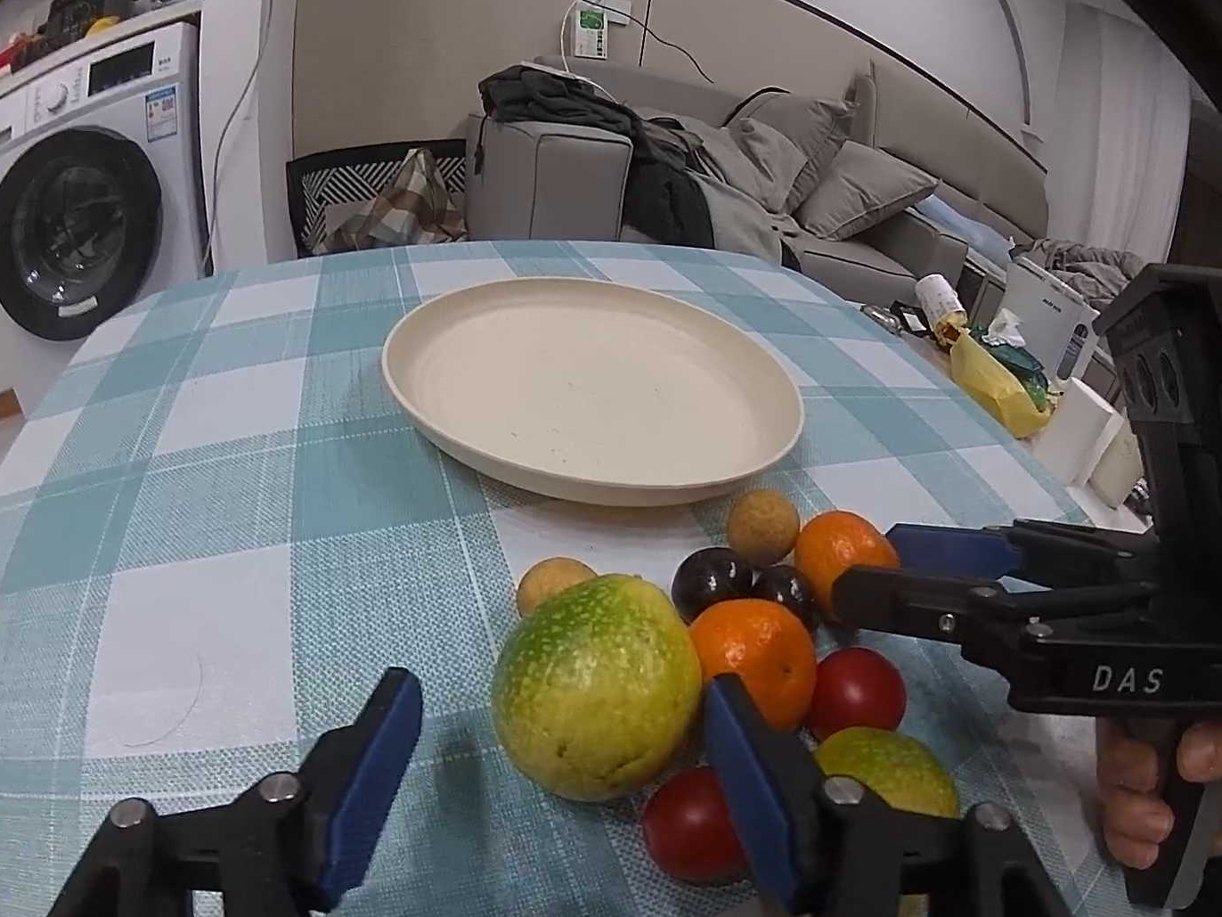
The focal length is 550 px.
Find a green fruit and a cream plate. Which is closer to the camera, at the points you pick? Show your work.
Green fruit: pixel (598, 675), depth ≈ 10.5 cm
Cream plate: pixel (573, 389), depth ≈ 25.8 cm
Depths: 10.5 < 25.8
Answer: green fruit
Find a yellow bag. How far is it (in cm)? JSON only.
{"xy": [978, 373], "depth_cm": 52.1}
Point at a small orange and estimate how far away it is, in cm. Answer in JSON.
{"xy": [755, 639], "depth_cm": 12.8}
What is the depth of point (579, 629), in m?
0.110
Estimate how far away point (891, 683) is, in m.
0.131
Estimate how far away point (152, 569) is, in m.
0.160
